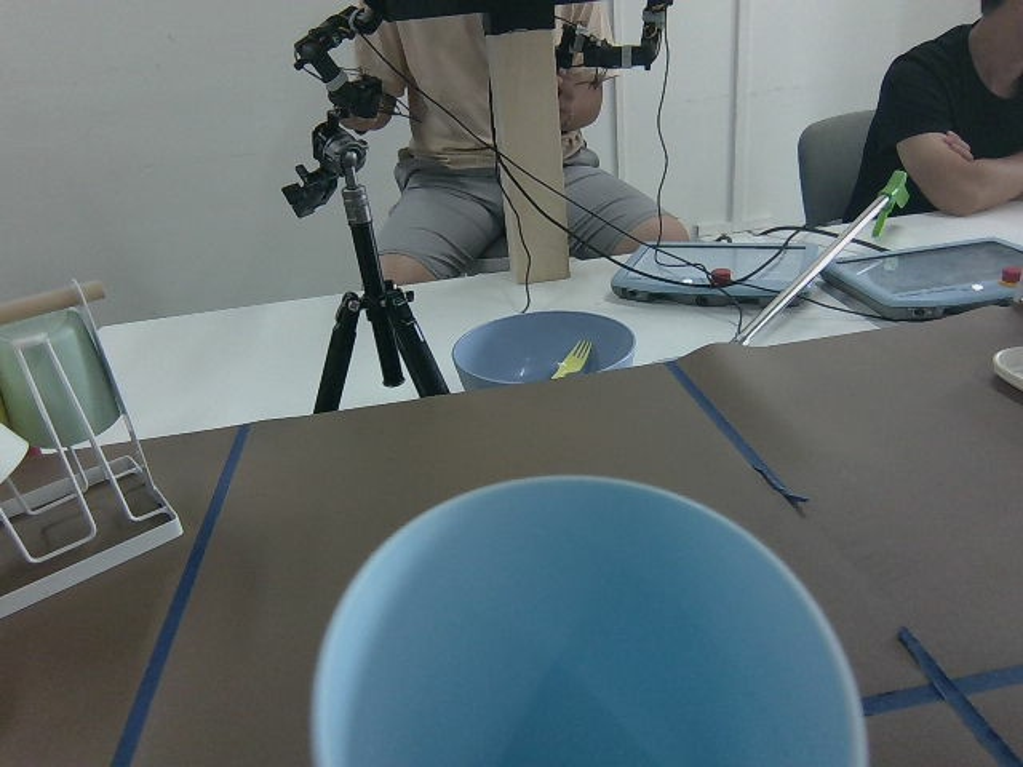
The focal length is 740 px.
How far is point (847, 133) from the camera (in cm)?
174.7
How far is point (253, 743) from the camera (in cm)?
36.6
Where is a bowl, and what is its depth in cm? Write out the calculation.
Pixel: (520, 347)
Endpoints: (453, 358), (631, 332)
Span in the image = sqrt((631 - 453)^2 + (358 - 332)^2) = 180 px
True span ≈ 19.7 cm
Distance = focal length * true span / span in the image = 740 * 19.7 / 180 = 81.0 cm
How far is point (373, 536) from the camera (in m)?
0.509
